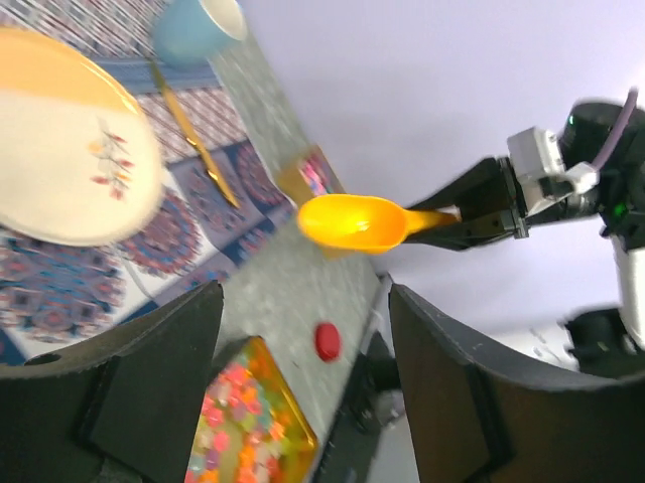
What distance is point column 254, row 52 from the camera at in millimeters?
726 millimetres

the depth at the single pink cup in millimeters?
I don't see a single pink cup.

What's the z-distance of the blue cup from the camera in millimeters?
463 millimetres

